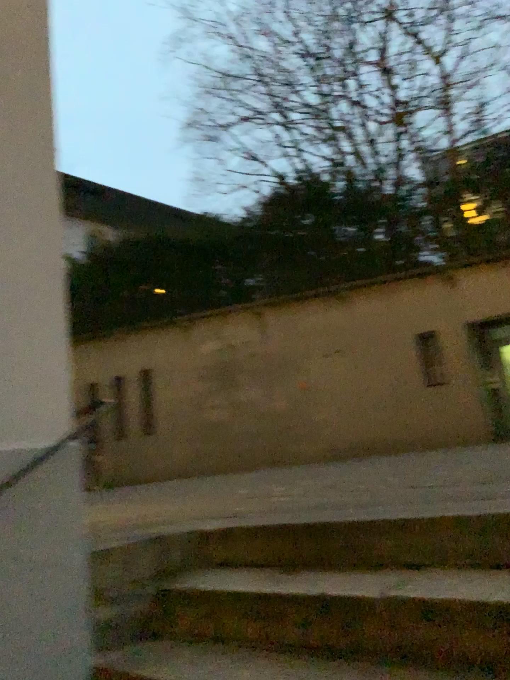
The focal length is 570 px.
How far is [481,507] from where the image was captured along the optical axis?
1.78 meters

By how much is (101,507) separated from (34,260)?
115 centimetres

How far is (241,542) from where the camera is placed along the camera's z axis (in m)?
2.20

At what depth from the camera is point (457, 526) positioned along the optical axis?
5.80ft

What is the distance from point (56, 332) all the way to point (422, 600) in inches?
56.0

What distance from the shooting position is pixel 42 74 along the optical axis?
221cm

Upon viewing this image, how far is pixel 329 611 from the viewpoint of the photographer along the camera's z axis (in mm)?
1728

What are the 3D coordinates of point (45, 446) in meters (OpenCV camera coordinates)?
(-0.69, 0.37, 1.87)

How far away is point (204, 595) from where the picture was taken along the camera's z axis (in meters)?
2.06

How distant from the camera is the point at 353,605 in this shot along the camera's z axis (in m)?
1.69

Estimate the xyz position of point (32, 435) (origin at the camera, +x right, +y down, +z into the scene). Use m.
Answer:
(-0.72, 0.34, 1.85)

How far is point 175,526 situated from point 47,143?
158 centimetres

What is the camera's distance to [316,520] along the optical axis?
6.59 ft

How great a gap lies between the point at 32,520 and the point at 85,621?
0.39 meters

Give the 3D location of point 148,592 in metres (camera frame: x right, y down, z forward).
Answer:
(-0.36, 0.90, 1.97)

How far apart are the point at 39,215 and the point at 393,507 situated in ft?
5.52

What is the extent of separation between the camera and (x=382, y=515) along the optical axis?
1.96 metres
